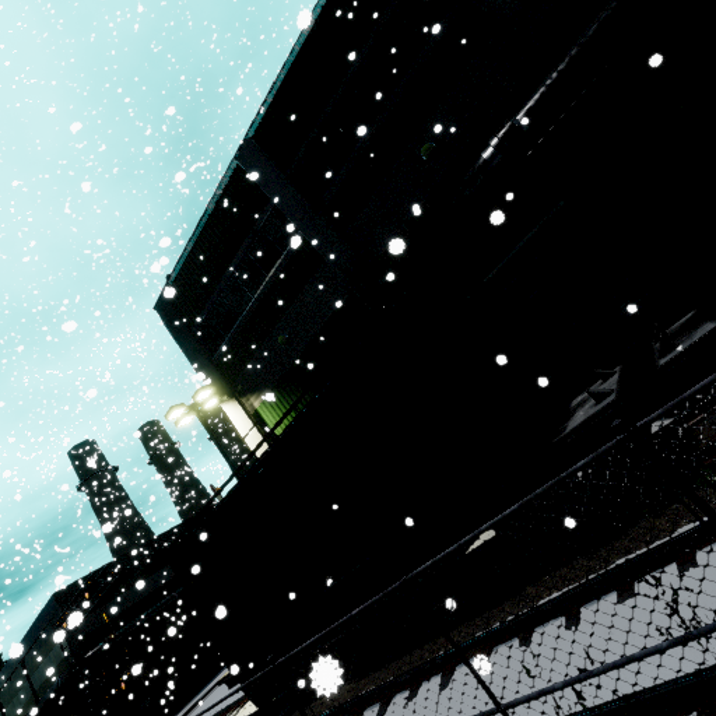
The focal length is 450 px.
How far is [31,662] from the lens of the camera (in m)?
34.4

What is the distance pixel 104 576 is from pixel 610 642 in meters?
37.1

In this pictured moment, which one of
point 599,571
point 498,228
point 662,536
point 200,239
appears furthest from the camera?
point 200,239

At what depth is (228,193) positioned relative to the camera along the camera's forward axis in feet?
55.1

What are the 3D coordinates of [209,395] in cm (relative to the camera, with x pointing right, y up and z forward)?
(-622, -145, 1827)

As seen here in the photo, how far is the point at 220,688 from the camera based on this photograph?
27.9 metres

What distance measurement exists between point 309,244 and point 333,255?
160 centimetres

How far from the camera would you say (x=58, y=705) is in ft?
108

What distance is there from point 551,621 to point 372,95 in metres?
13.7

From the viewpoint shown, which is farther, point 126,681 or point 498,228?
point 126,681

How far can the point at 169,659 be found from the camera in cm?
3239

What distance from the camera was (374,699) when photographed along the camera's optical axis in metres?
8.13

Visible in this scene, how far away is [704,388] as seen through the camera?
2.53 meters

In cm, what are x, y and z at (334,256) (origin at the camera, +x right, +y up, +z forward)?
(-82, 342, 1460)

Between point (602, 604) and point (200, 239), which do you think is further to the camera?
point (200, 239)

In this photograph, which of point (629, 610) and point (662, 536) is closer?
point (629, 610)

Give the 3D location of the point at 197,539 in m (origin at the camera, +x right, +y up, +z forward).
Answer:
(-4.48, -4.95, 12.49)

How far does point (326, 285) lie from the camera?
15.2 metres

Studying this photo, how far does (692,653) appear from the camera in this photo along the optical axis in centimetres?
420

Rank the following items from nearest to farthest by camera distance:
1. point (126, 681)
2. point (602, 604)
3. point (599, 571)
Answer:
1. point (602, 604)
2. point (599, 571)
3. point (126, 681)

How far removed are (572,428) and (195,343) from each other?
51.2 ft

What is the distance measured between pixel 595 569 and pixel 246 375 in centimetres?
1366

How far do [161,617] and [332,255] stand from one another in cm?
3148
